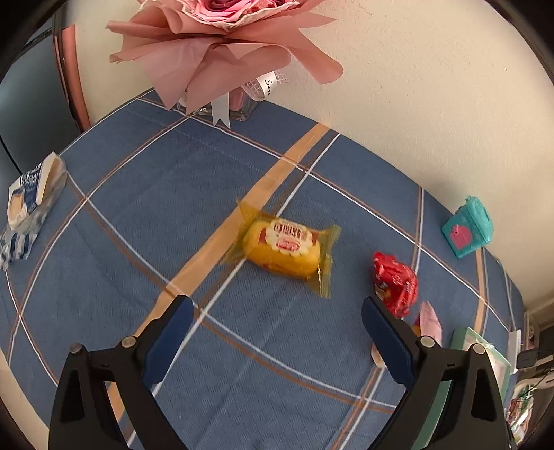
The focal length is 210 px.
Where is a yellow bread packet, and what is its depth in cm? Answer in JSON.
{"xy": [281, 245], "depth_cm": 18.1}
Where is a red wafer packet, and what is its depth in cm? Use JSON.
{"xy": [395, 280], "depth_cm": 19.1}
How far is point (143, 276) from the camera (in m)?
0.183
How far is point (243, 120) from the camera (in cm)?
32.3
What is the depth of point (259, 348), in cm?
17.7
